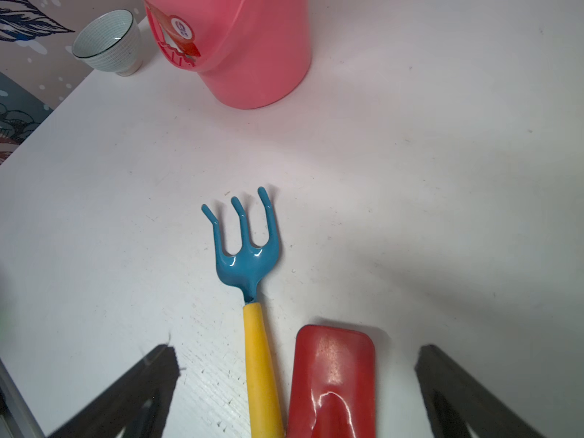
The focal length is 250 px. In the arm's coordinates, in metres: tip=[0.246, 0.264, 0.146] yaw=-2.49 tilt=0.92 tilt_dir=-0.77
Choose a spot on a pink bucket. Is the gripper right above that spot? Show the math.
Pink bucket: pixel (241, 41)
Going straight down, the gripper lands at: (326, 348)
Error right in the image ≈ -0.065 m
Error up in the image ≈ 0.253 m
Image right, in the arm's axes = (cos(yaw), sin(yaw)) = (cos(-2.49), sin(-2.49)) = (-0.795, -0.606)
Image up, in the arm's axes = (-sin(yaw), cos(yaw)) = (0.606, -0.795)
Move = error right × image right + error up × image up = -0.065 × (-0.795, -0.606) + 0.253 × (0.606, -0.795) = (0.205, -0.162) m
New position = tip + move = (0.246, 0.264) + (0.205, -0.162) = (0.451, 0.102) m
Length of the move = √(0.205² + (-0.162)²) = 0.261 m
Lined up (within 0.02 m)? 0.261 ≥ 0.02, so no
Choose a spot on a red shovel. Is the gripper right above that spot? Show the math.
Red shovel: pixel (333, 405)
Going straight down, the gripper lands at: (326, 348)
Error right in the image ≈ 0.003 m
Error up in the image ≈ -0.039 m
Image right, in the arm's axes = (cos(yaw), sin(yaw)) = (cos(-2.49), sin(-2.49)) = (-0.795, -0.606)
Image up, in the arm's axes = (-sin(yaw), cos(yaw)) = (0.606, -0.795)
Move = error right × image right + error up × image up = 0.003 × (-0.795, -0.606) + (-0.039) × (0.606, -0.795) = (-0.026, 0.029) m
New position = tip + move = (0.246, 0.264) + (-0.026, 0.029) = (0.220, 0.293) m
Length of the move = √((-0.026)² + 0.029²) = 0.039 m
Lined up (within 0.02 m)? 0.039 ≥ 0.02, so no
